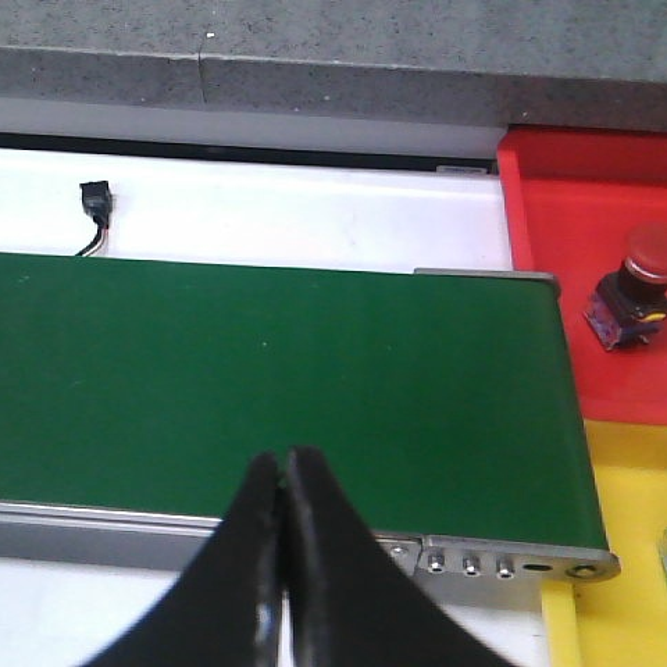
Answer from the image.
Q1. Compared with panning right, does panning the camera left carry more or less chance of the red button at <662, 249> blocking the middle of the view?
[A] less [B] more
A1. [A] less

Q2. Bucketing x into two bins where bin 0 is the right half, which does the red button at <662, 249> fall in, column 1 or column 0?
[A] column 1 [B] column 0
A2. [B] column 0

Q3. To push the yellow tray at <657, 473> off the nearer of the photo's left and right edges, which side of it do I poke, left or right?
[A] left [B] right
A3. [A] left

